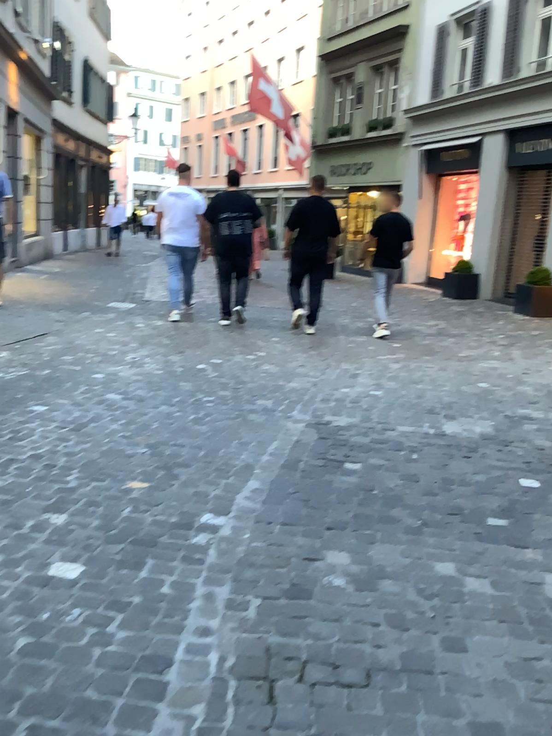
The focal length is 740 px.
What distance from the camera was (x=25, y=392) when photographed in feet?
15.8

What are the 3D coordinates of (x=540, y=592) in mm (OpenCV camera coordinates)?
(937, 799, 2605)

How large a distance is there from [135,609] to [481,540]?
1.46 meters

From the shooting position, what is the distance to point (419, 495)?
351cm

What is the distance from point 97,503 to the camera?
3181 millimetres

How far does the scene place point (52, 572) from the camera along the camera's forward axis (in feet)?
8.35

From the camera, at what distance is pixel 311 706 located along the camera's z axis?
6.33 feet

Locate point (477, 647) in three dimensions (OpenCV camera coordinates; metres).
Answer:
(0.61, 0.85, 2.24)

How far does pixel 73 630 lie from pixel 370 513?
58.6 inches

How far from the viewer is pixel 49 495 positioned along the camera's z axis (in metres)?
3.20

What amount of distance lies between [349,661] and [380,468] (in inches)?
71.2

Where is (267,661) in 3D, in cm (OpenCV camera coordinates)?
(-3, 85, 213)

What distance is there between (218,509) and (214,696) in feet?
4.25

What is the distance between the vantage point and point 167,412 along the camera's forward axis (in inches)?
185

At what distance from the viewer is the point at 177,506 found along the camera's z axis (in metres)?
3.23

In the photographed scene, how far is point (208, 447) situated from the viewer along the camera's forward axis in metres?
4.09
